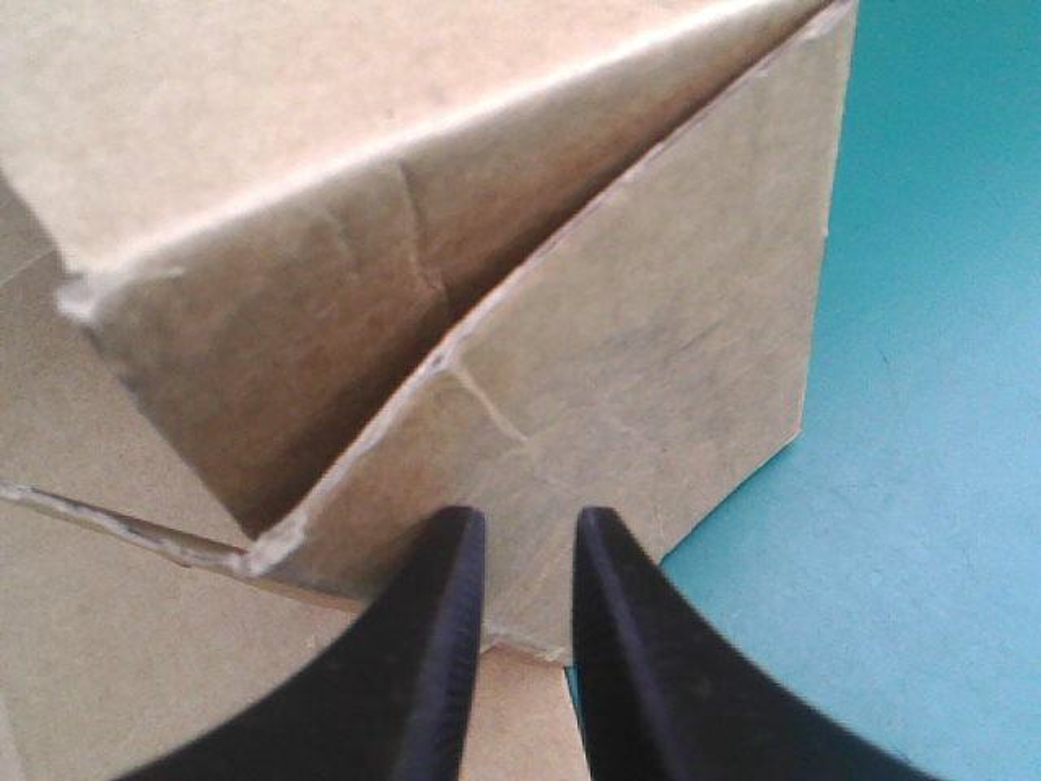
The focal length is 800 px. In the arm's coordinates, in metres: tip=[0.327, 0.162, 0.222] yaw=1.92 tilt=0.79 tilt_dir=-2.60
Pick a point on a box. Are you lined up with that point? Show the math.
Box: at (399, 264)
Where the gripper would land if lowered vertically: (606, 638)
Gap right in the image ≈ -0.008 m
Gap up in the image ≈ 0.026 m
Image right, in the arm's axes = (cos(yaw), sin(yaw)) = (cos(1.92), sin(1.92)) = (-0.342, 0.940)
Image up, in the arm's axes = (-sin(yaw), cos(yaw)) = (-0.940, -0.342)
Move = gap right × image right + gap up × image up = -0.008 × (-0.342, 0.940) + 0.026 × (-0.940, -0.342) = (-0.022, -0.016) m
New position = tip + move = (0.327, 0.162) + (-0.022, -0.016) = (0.305, 0.146) m
Distance to move = √((-0.022)² + (-0.016)²) = 0.027 m
Lined up (within 0.02 m)? 0.027 ≥ 0.02, so no
